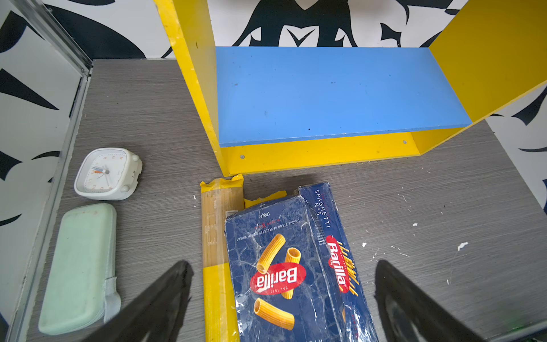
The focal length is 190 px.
Does the end effector need a leftward or rightward shift to align with the pale green case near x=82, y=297? Reply in plain English.
That's left.
distance left right from fingers to the Barilla rigatoni box near x=295, y=278? Reply in plain English.
Probably 0.9 in to the right.
Would the hand remain short of the white clock following a 4 in forward move along its axis? (yes/no)
Yes
Relative to my fingertips, how far to the side is the white clock? Reply in plain English.
I'd say 12.5 in to the left.
